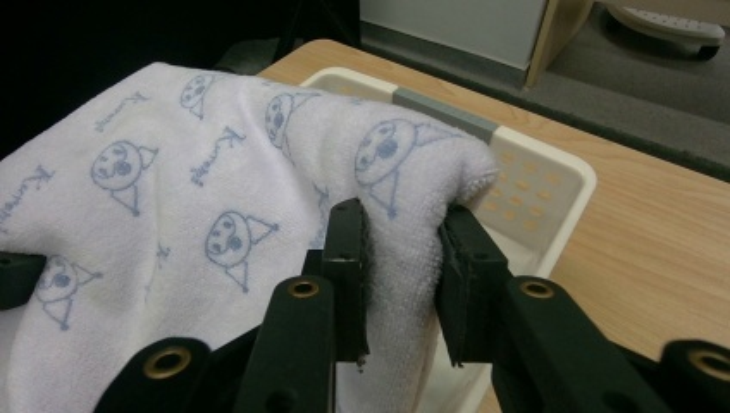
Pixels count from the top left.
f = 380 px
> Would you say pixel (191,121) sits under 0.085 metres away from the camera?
Nope.
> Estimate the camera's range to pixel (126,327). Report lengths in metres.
About 0.131 metres.
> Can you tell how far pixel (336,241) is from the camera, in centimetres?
About 8.1 centimetres.
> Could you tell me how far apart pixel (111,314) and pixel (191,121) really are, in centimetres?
About 7.8 centimetres.
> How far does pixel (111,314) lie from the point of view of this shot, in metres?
About 0.132 metres.
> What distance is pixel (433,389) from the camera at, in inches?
About 8.6 inches.
